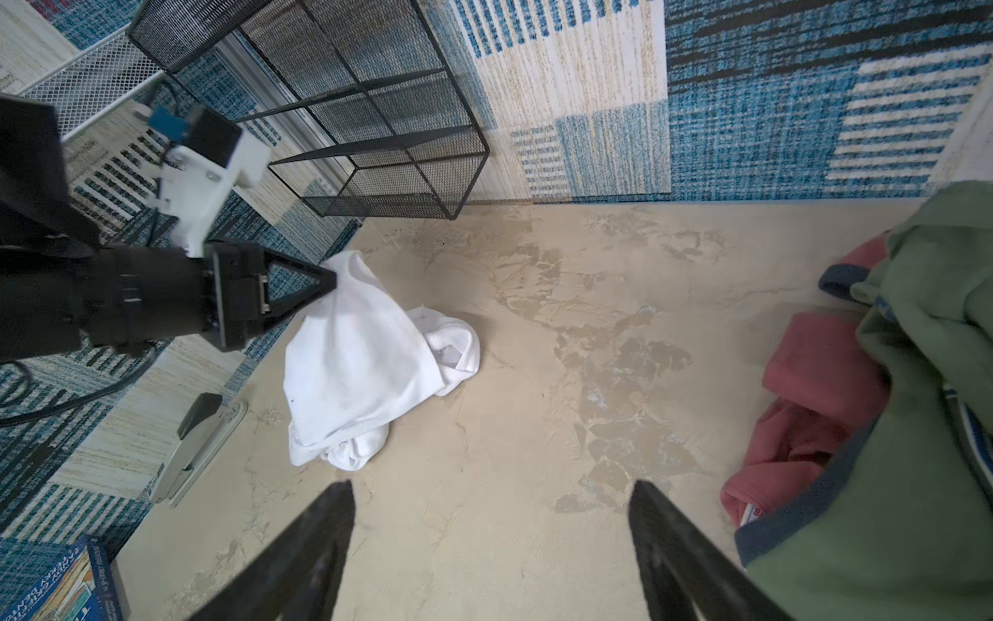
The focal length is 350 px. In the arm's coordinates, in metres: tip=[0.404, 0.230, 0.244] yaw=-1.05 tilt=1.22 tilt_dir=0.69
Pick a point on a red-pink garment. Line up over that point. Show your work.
Red-pink garment: pixel (825, 378)
Where the gripper would land: (618, 581)
Gap right in the image ~ 0.153 m
Gap up in the image ~ 0.083 m
Image right, in the arm's axes = (cos(yaw), sin(yaw)) = (cos(-1.05), sin(-1.05)) = (0.498, -0.867)
Image up, in the arm's axes = (-sin(yaw), cos(yaw)) = (0.867, 0.498)
Move = gap right * image right + gap up * image up = 0.153 * (0.498, -0.867) + 0.083 * (0.867, 0.498) = (0.148, -0.091) m
New position = tip + move = (0.404, 0.230) + (0.148, -0.091) = (0.552, 0.139) m
Distance to move = sqrt(0.148**2 + (-0.091)**2) = 0.174 m
Lined up already (within 0.02 m)? 0.174 >= 0.02, so no
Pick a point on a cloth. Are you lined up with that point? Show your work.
Cloth: pixel (370, 356)
Where the gripper would land: (618, 581)
Gap right in the image ~ -0.182 m
Gap up in the image ~ 0.167 m
Image right, in the arm's axes = (cos(yaw), sin(yaw)) = (cos(-1.05), sin(-1.05)) = (0.498, -0.867)
Image up, in the arm's axes = (-sin(yaw), cos(yaw)) = (0.867, 0.498)
Move = gap right * image right + gap up * image up = -0.182 * (0.498, -0.867) + 0.167 * (0.867, 0.498) = (0.054, 0.241) m
New position = tip + move = (0.404, 0.230) + (0.054, 0.241) = (0.458, 0.471) m
Distance to move = sqrt(0.054**2 + 0.241**2) = 0.247 m
Lined up (within 0.02 m)? 0.247 >= 0.02, so no
